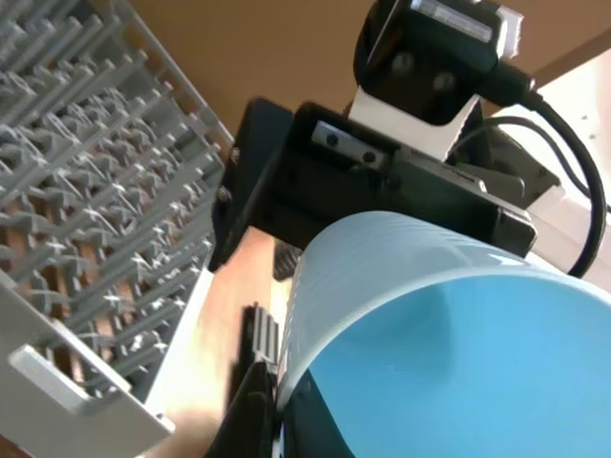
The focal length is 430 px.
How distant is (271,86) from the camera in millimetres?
659

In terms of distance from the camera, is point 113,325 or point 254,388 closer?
point 254,388

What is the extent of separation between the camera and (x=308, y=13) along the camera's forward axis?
0.613m

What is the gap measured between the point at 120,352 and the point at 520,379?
35.9 centimetres

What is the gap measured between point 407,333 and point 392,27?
119 millimetres

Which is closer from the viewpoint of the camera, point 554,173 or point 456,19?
point 456,19

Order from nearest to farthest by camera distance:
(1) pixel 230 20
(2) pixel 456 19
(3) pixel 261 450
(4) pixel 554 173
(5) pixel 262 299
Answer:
(3) pixel 261 450, (2) pixel 456 19, (4) pixel 554 173, (1) pixel 230 20, (5) pixel 262 299

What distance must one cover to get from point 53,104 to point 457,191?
442 mm

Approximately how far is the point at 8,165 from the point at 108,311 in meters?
0.166

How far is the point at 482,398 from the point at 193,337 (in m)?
0.427

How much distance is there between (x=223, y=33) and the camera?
0.625m

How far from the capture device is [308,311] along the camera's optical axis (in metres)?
0.093

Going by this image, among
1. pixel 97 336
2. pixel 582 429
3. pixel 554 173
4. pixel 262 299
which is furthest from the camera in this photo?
pixel 262 299

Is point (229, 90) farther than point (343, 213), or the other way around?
point (229, 90)

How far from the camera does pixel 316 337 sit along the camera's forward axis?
7.8 centimetres

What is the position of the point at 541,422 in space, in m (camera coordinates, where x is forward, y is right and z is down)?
(0.116, 0.062, 0.051)

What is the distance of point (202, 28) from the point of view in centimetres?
62.0

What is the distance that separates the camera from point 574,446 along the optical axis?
10.9 centimetres

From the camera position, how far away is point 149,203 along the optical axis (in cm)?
54.0

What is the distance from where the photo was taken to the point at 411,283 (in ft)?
0.248

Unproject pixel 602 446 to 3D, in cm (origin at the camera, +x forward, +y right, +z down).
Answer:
(10.4, 7.0, 5.1)

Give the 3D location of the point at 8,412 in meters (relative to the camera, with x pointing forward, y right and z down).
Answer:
(0.271, -0.196, 0.121)

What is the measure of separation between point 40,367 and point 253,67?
20.24 inches
